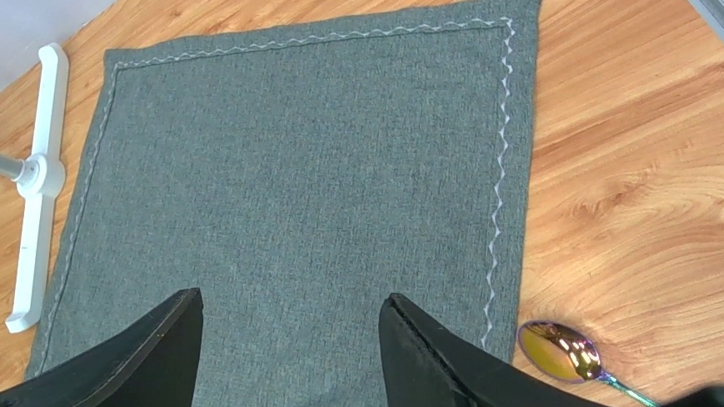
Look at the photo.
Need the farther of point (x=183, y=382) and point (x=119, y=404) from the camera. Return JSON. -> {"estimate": "point (x=183, y=382)"}
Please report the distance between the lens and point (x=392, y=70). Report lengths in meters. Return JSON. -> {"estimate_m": 0.487}
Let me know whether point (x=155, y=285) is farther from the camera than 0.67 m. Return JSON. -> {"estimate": false}
